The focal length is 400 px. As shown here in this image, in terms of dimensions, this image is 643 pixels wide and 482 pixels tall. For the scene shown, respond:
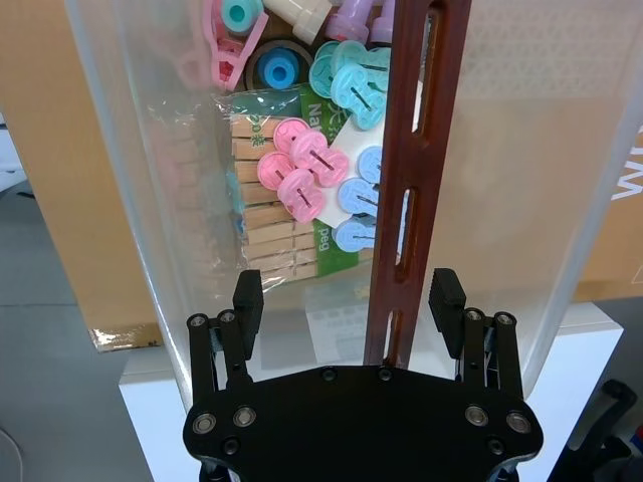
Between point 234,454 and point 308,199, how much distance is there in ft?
0.57

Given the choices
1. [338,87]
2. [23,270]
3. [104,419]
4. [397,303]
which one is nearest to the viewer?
[397,303]

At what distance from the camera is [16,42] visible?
235 mm

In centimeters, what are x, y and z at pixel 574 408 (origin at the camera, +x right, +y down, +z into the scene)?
(30.1, 19.8, 46.2)

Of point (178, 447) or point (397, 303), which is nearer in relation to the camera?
point (397, 303)

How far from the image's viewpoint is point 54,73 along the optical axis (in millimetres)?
246

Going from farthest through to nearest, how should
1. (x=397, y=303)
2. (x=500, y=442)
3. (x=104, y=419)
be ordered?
(x=104, y=419) → (x=397, y=303) → (x=500, y=442)

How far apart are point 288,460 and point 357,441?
1.8cm

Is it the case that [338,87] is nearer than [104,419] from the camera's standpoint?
Yes

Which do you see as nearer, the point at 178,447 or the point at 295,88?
the point at 295,88

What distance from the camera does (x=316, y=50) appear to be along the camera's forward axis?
246 millimetres

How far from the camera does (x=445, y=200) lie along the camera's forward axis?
0.33m

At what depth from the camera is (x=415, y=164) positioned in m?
0.12

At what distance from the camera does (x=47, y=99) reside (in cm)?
25.3

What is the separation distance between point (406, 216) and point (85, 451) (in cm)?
143.5

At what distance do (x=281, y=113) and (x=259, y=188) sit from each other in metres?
0.05

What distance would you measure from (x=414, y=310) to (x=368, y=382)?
0.05m

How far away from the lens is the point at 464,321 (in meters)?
0.15

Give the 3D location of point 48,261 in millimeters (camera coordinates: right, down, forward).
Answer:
(-595, 44, 857)

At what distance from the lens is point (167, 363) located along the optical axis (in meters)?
0.36

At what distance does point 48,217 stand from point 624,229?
19.90 inches

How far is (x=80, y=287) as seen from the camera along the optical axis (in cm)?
32.7

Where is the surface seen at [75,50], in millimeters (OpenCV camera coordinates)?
(-151, -118, 241)
